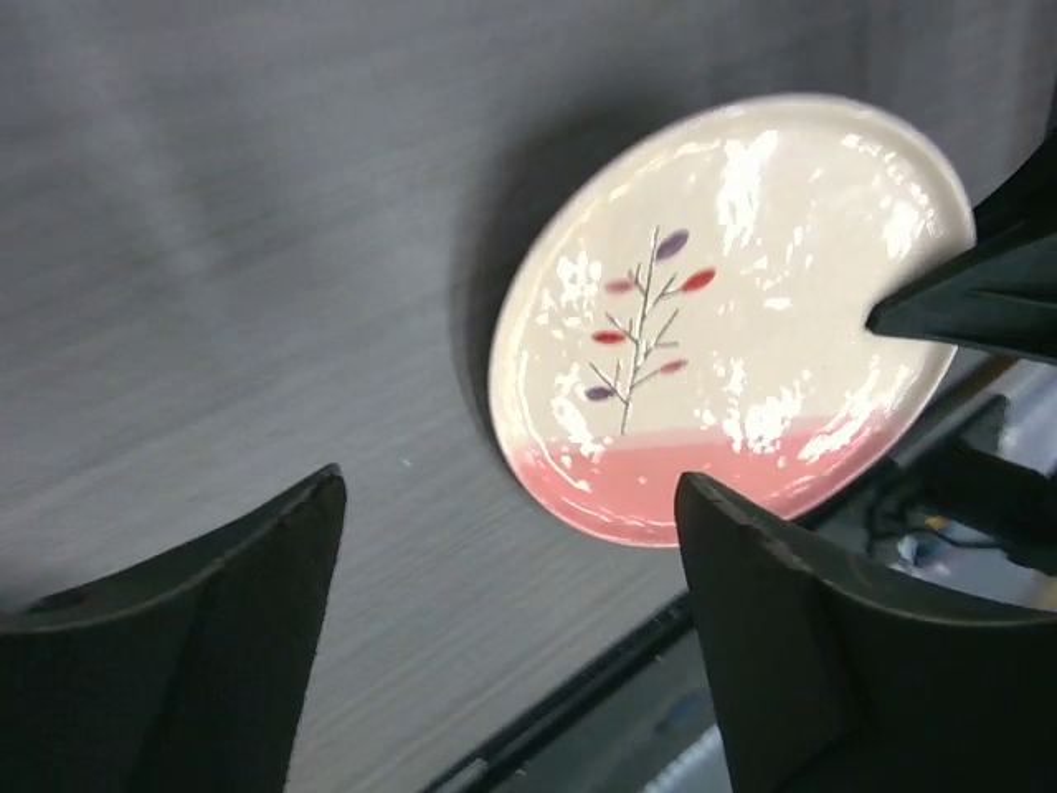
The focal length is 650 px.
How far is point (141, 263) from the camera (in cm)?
19.5
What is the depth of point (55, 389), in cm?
19.3
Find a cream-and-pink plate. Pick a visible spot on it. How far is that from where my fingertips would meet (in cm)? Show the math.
Where the fingertips would meet: pixel (515, 479), depth: about 14.9 cm
Cream-and-pink plate: pixel (727, 314), depth: about 28.0 cm
Ahead = object depth - fingertip depth = 28.0 - 14.9 = 13.1 cm
Right of the fingertips: about 8.9 cm
Down from the fingertips: about -5.5 cm
Straight-line distance = sqrt(ahead^2 + right^2 + down^2) = sqrt(13.1^2 + 8.9^2 + (-5.5)^2) = 16.8 cm
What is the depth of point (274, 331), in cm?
22.3
